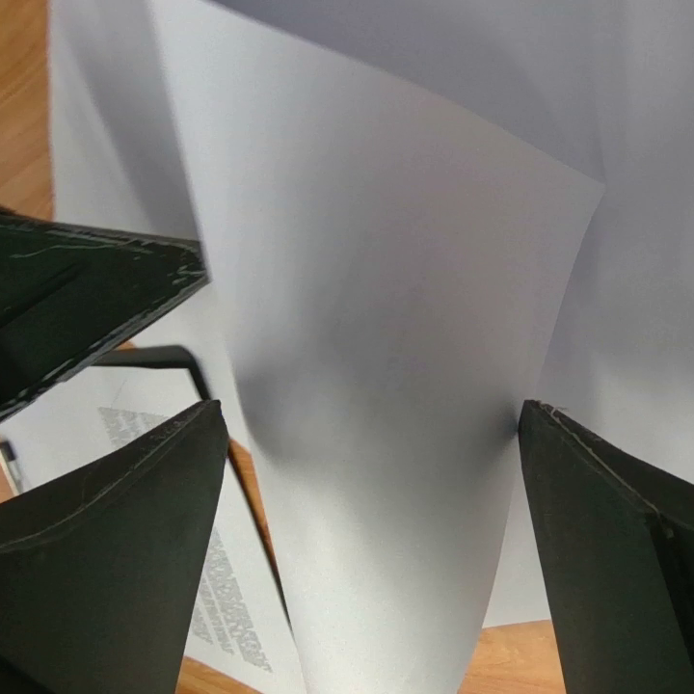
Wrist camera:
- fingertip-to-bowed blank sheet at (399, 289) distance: 3 cm
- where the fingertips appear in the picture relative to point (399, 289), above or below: below
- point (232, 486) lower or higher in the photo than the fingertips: lower
